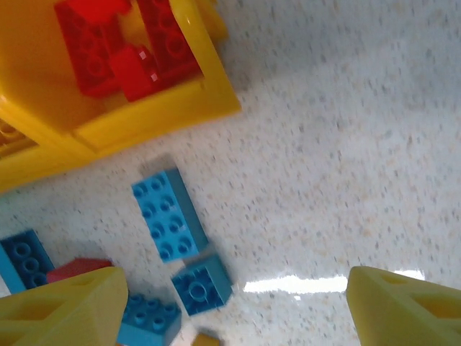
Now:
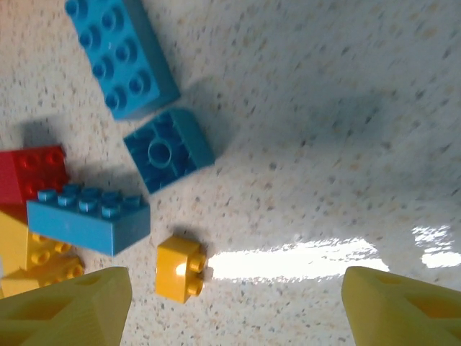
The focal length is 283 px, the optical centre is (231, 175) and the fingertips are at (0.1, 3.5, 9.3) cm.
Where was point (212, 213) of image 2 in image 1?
[228, 320]
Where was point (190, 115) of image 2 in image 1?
[216, 260]
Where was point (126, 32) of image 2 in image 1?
[175, 212]
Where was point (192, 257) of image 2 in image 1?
out of view
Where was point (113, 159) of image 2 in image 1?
[153, 275]
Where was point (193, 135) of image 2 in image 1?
[219, 279]
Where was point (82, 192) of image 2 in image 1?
[130, 301]
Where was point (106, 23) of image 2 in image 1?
[163, 207]
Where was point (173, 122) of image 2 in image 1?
[207, 273]
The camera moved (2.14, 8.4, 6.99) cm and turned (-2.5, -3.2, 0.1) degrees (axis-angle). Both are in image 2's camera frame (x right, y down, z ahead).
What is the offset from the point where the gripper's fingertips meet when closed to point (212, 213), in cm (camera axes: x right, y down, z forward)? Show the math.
Match in image 1: (228, 320)
Lens distortion: small
Corrected for the turn = (228, 320) rotated by (2.5, 3.2, -0.1) degrees = (244, 305)
Shift in y = 305 − 213 = 92 px
Pixels from centre = 305 − 175 = 130 px
Depth = (focal length × move down − pixels from centre × move ahead) / shift = (283 × 8.4 − 130 × 6.99) / 92 = (2377.2 − 908.7) / 92 = 1468.5 / 92 = 16.0 cm
Right of the camera = (x − centre x) × depth / focal length = (212 − 231) × 16.0 / 283 = -1.1 cm
Down from the camera = (y − centre y) × depth / focal length = (213 − 175) × 16.0 / 283 = 2.1 cm
From the fingertips = (right, down, depth) − fingertips = (-1.1, 2.1, 16.0) − (0.1, 3.5, 9.3) = (-1.2, -1.4, 6.7) cm
Between the fingers? no
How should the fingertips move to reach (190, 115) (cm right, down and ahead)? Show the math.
Match in image 1: (216, 260)
Lens distortion: small
Corrected for the turn = (216, 260) rotated by (2.5, 3.2, -0.1) degrees = (232, 247)
Shift in y = 247 − 115 = 132 px
Pixels from centre = 247 − 175 = 72 px
Depth = (focal length × move down − pixels from centre × move ahead) / shift = (283 × 8.4 − 72 × 6.99) / 132 = (2377.2 − 503.28) / 132 = 1873.92 / 132 = 14.2 cm
Right of the camera = (x − centre x) × depth / focal length = (190 − 231) × 14.2 / 283 = -2.1 cm
Down from the camera = (y − centre y) × depth / focal length = (115 − 175) × 14.2 / 283 = -3.0 cm
From the fingertips = (right, down, depth) − fingertips = (-2.1, -3.0, 14.2) − (0.1, 3.5, 9.3) = (-2.2, -6.5, 4.9) cm
Between the fingers? no
